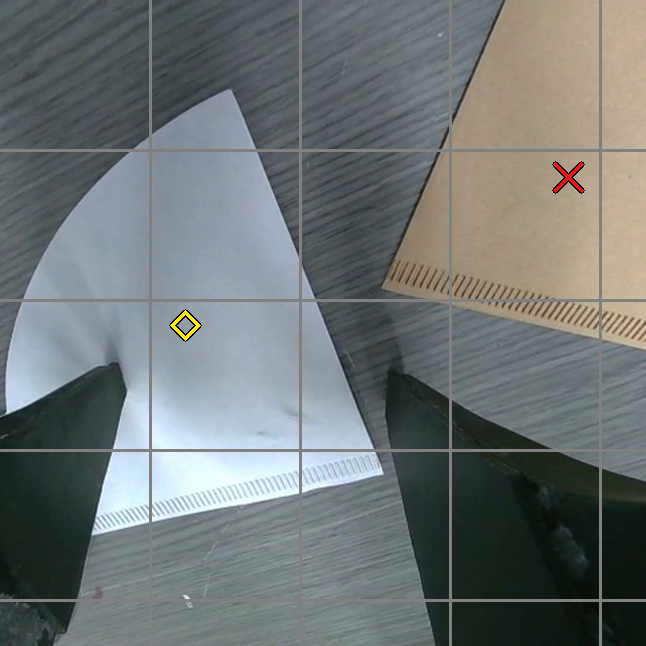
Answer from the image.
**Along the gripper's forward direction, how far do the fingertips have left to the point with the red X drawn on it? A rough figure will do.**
2 cm

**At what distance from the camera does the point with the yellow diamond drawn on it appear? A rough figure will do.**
14 cm

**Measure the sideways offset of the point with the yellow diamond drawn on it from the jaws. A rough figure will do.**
Left by 2 cm

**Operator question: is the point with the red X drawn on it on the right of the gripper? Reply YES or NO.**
YES

